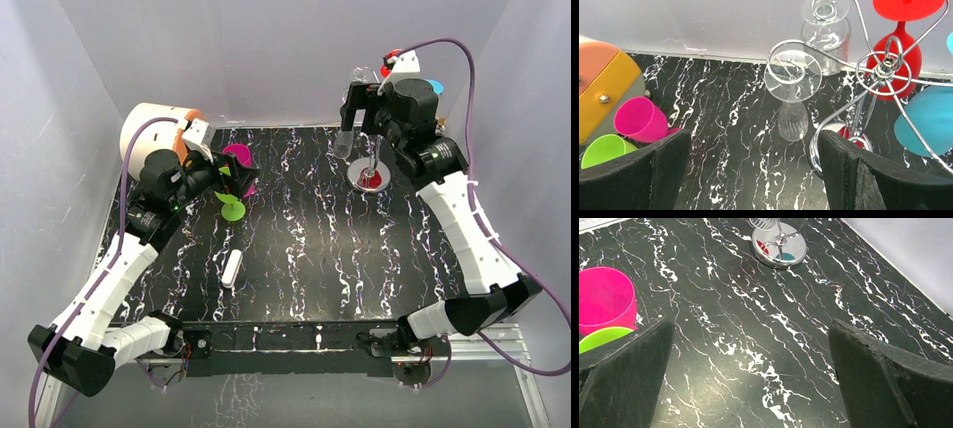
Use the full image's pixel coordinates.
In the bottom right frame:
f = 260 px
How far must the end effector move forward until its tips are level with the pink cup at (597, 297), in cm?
14.4
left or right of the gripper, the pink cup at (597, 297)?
left
